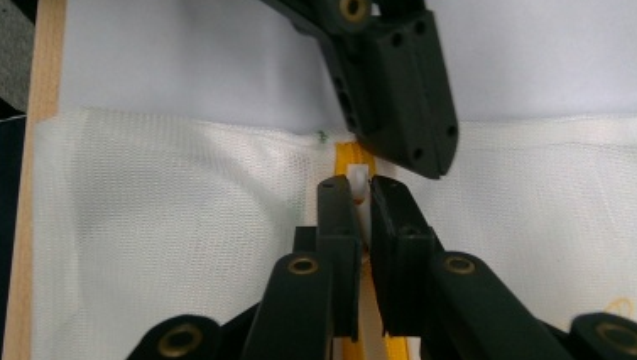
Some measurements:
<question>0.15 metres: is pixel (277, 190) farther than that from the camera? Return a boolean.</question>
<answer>false</answer>
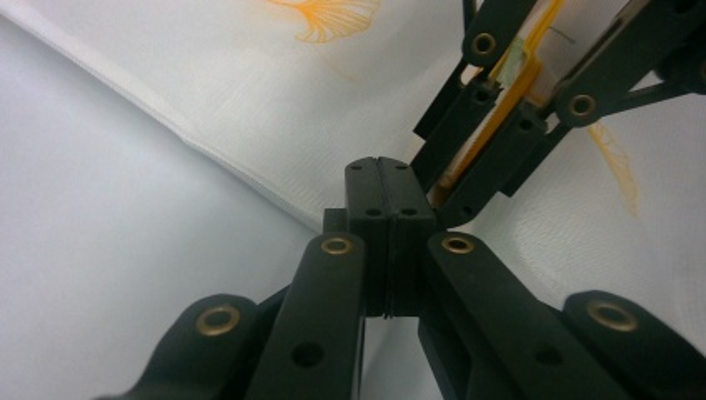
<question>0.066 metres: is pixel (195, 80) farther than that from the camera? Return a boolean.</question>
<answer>true</answer>
